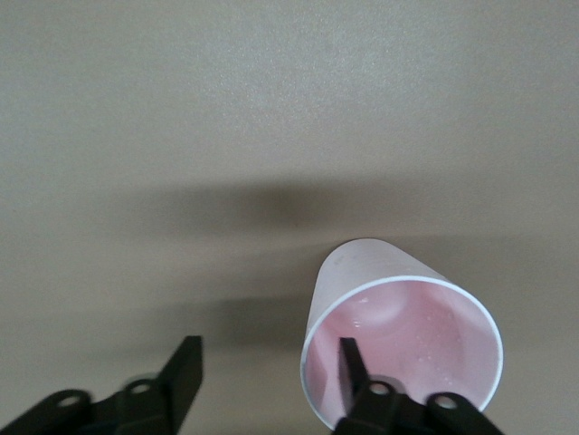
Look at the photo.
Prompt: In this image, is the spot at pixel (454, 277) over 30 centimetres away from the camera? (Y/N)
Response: N

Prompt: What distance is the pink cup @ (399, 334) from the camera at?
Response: 19.7 centimetres

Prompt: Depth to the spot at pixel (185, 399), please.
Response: 13.7 centimetres

